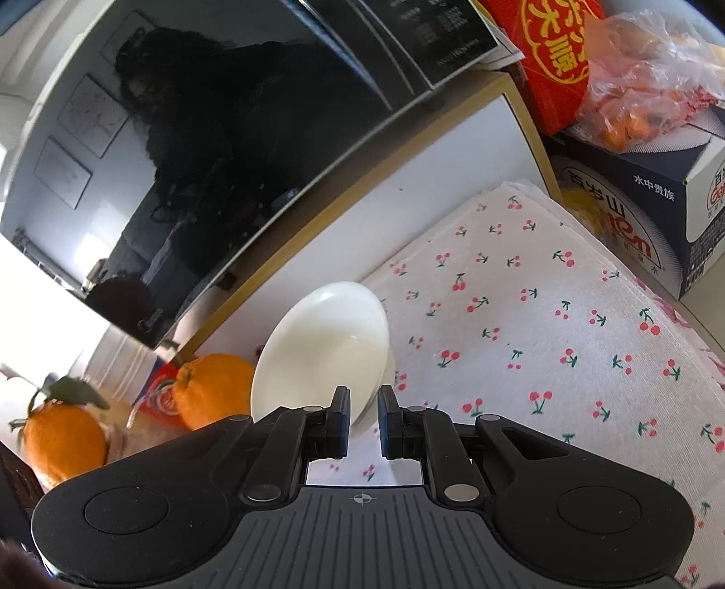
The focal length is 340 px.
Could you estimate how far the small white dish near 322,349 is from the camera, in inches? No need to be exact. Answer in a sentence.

The camera is 8 inches from the small white dish near 322,349.

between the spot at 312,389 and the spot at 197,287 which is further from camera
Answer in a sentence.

The spot at 197,287 is further.

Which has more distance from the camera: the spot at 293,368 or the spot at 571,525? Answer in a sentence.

The farther one is the spot at 293,368.

